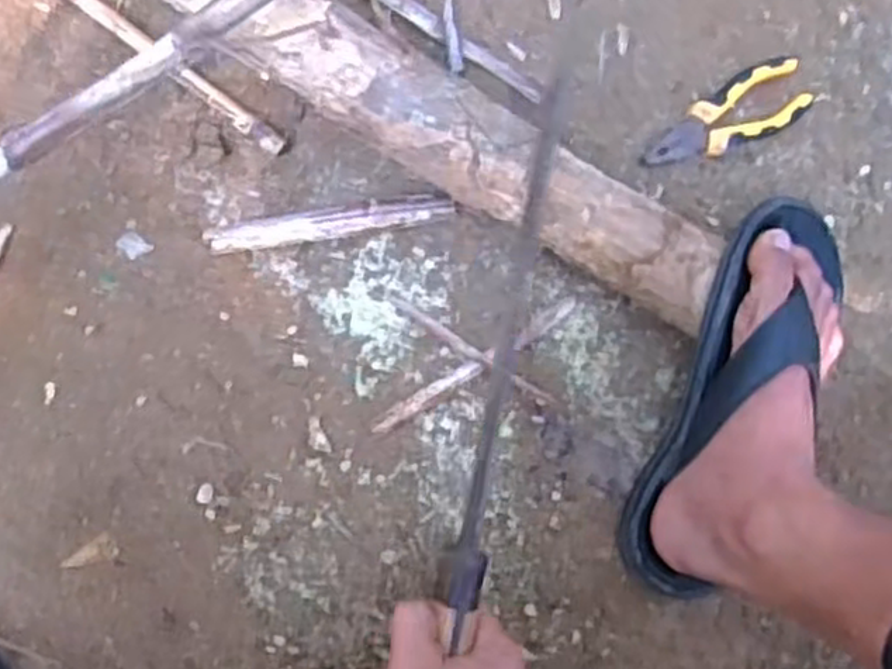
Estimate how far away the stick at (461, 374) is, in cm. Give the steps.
Edges: (392, 302), (576, 301)
Physical size parallel to the image plane ≈ 13.2 cm
Apparent size = √((576 − 392)² + (302 − 301)²) = 184 px
Focal length ≈ 980 px
Depth = focal length × physical size ÷ apparent size = 980 × 13.2 ÷ 184 = 70.3 cm
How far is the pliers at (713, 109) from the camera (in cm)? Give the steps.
Edges: (643, 165), (808, 91)
Physical size parallel to the image plane ≈ 13.6 cm
Apparent size = √((808 − 643)² + (165 − 91)²) = 181 px
Depth = focal length × physical size ÷ apparent size = 980 × 13.6 ÷ 181 = 73.6 cm
